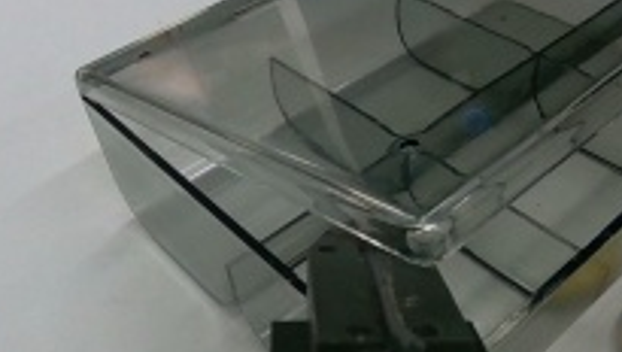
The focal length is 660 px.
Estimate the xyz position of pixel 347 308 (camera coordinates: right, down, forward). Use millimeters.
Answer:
(5, 17, 82)

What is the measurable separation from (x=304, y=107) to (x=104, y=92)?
65mm

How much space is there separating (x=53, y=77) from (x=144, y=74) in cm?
10.0

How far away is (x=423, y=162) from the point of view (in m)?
0.18

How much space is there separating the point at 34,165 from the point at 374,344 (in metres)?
0.19

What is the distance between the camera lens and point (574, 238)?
0.610 feet

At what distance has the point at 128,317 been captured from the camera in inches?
6.95

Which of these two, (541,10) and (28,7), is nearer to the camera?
(541,10)

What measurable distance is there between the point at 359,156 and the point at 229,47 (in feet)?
0.17

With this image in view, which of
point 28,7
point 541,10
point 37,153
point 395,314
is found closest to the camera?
point 395,314

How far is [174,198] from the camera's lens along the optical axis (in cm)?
15.5

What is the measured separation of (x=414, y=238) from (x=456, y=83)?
153 millimetres

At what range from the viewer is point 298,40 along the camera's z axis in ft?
0.72

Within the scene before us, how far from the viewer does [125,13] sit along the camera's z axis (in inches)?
11.87

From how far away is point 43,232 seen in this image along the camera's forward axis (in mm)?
203

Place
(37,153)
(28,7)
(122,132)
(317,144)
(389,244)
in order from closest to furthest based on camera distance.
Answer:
1. (389,244)
2. (122,132)
3. (317,144)
4. (37,153)
5. (28,7)

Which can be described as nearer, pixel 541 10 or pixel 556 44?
pixel 556 44

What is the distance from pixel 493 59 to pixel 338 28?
5.6 cm

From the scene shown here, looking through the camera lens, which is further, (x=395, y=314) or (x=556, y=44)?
(x=556, y=44)

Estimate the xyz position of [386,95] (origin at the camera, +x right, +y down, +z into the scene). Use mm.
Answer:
(27, -28, 239)

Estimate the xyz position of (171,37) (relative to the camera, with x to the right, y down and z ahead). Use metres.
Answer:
(-0.039, -0.039, 0.190)

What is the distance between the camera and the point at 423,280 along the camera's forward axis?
0.09m

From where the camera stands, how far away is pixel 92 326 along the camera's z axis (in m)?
0.17
